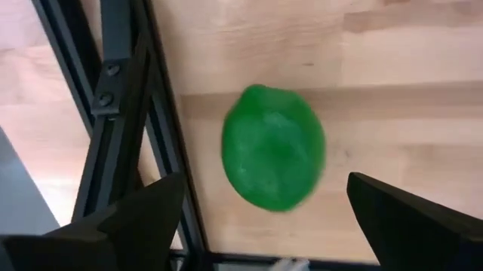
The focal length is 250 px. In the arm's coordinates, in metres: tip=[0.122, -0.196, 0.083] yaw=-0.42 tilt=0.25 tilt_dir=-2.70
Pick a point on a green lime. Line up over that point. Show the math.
Green lime: pixel (273, 147)
Where the gripper would land: (270, 144)
Error right in the picture: about 0.001 m
Error up in the picture: about -0.002 m
Picture right, in the arm's axes = (cos(yaw), sin(yaw)) = (cos(-0.42), sin(-0.42)) = (0.913, -0.408)
Picture up, in the arm's axes = (-sin(yaw), cos(yaw)) = (0.408, 0.913)
Move = error right * picture right + error up * picture up = 0.001 * (0.913, -0.408) + (-0.002) * (0.408, 0.913) = (0.000, -0.002) m
Target = tip + move = (0.122, -0.196) + (0.000, -0.002) = (0.122, -0.198) m
Length of the move = sqrt(0.000^2 + (-0.002)^2) = 0.002 m
Already lined up (within 0.02 m)? 0.002 < 0.02, so yes
